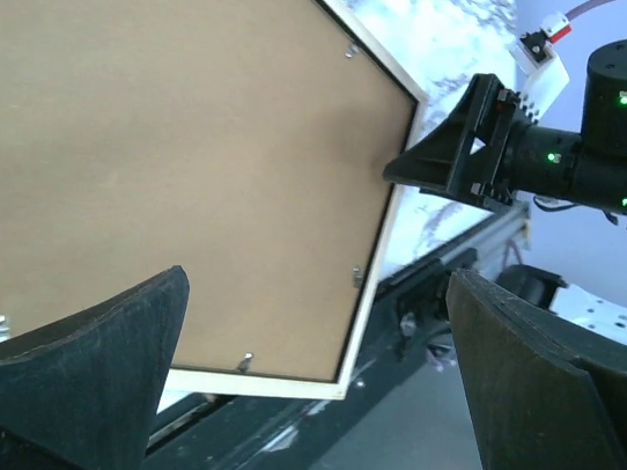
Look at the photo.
| the backing board @ (171, 109) side relative to gripper (left/right) | Left. |
| fingertip approach distance the backing board @ (171, 109) | 17.5 centimetres. |
